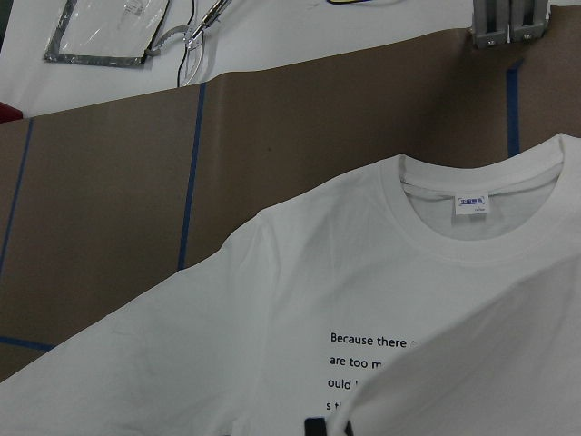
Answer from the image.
Farther one, pixel (99, 106) or pixel (278, 252)?
a) pixel (278, 252) b) pixel (99, 106)
b)
Farther one, pixel (112, 200) or pixel (265, 381)?
a) pixel (265, 381) b) pixel (112, 200)
b)
Farther one, pixel (132, 391) or pixel (66, 286)?
a) pixel (132, 391) b) pixel (66, 286)
b)
What is the Euclidean distance between pixel (132, 391) and pixel (112, 200)?
a) 11.0 inches b) 21.3 inches
a)
how far away is pixel (82, 388) from the camera in this shot
a) 23.1 inches b) 42.3 inches
a)
I'm wondering how far pixel (66, 286) is from pixel (278, 252).
a) 110.6 inches b) 14.5 inches c) 28.5 inches d) 56.1 inches
b)
